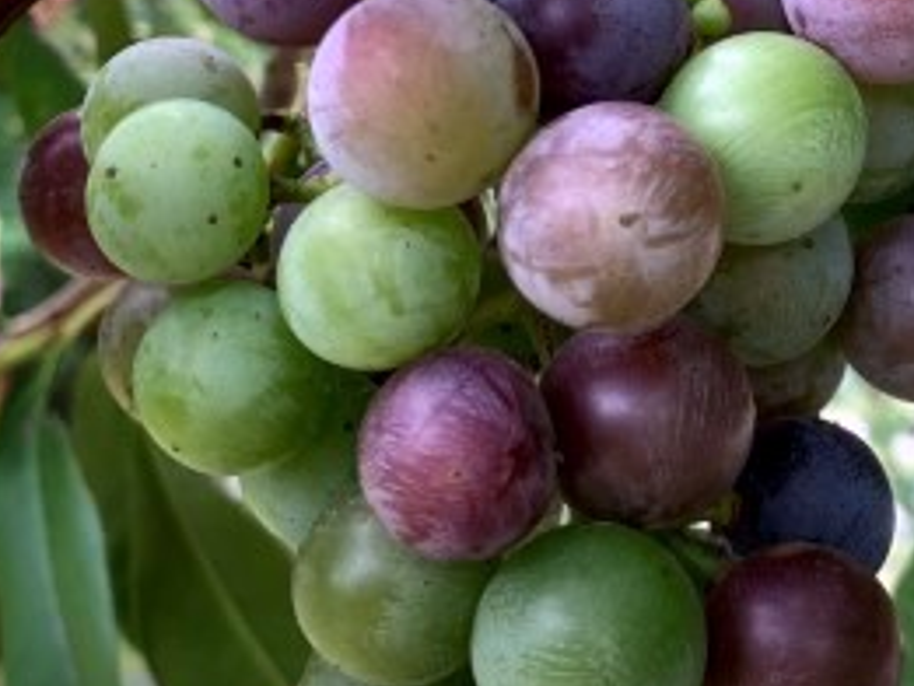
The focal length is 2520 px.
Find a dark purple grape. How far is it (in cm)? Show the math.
Pixel: (457, 456)
Edge pixels: (457, 558), (460, 348)
Size in the image = √((460 - 457)² + (558 - 348)²) = 210 px
True size ≈ 1.5 cm
Distance = focal length × true size / size in the image = 2520 × 1.5 / 210 = 18.0 cm
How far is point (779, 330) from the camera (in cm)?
19.1
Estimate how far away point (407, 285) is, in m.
0.18
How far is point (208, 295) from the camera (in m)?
0.19
